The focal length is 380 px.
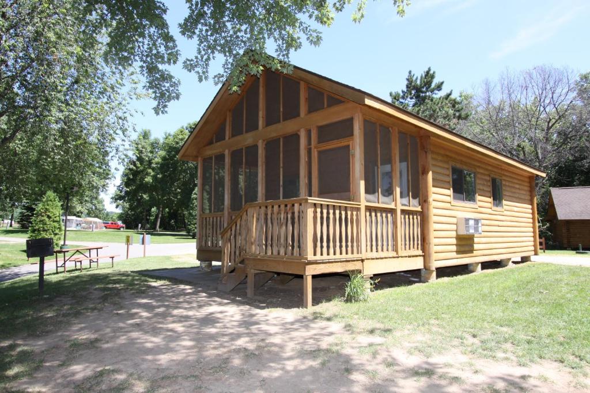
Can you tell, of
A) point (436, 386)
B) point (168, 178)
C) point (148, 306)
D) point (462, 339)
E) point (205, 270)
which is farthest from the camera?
point (168, 178)

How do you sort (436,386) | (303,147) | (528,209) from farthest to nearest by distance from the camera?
(528,209) > (303,147) > (436,386)

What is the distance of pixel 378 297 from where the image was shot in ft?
23.1

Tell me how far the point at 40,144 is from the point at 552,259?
18.2 metres

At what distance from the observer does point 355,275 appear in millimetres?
6766

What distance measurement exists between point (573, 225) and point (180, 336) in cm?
2858

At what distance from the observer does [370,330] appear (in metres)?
4.95

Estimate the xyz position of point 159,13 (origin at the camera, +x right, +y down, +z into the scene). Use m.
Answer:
(-2.63, -3.56, 7.39)

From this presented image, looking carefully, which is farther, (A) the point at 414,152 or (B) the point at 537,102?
(B) the point at 537,102

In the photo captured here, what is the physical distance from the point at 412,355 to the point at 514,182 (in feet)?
37.1

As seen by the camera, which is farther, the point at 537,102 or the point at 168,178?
the point at 168,178

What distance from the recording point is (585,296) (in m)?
6.56

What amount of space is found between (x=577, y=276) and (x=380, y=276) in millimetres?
4341

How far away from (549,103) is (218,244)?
30.7 metres

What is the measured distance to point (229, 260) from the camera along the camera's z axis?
26.7ft

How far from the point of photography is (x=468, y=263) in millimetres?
9992

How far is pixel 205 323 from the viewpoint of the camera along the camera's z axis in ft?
17.6

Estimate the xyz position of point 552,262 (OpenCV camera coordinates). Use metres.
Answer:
(8.79, 2.27, 13.00)

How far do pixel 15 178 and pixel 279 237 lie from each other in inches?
438

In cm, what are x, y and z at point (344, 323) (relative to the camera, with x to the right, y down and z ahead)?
(70, 178, 534)

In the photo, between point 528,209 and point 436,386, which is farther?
point 528,209

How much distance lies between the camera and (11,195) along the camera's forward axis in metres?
14.9

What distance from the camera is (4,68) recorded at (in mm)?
11148
